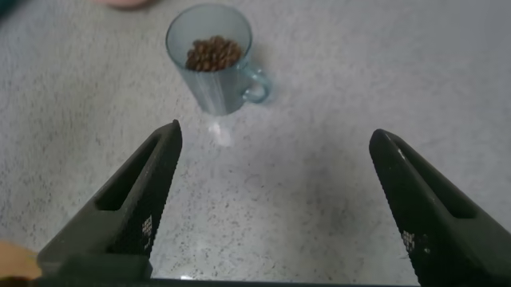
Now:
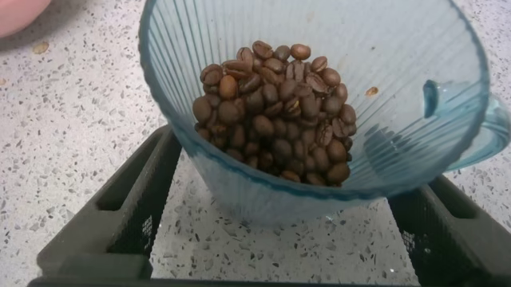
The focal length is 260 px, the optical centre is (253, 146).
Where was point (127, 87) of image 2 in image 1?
hidden
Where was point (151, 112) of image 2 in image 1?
hidden
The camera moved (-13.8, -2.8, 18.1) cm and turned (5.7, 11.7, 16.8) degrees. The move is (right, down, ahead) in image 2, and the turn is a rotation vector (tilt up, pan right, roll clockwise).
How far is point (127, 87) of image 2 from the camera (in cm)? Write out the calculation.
Match in image 1: hidden, so can't triangulate
Estimated depth ≈ 17.9 cm
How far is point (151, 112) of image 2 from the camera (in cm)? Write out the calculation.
Match in image 1: hidden, so can't triangulate
Estimated depth ≈ 17.2 cm
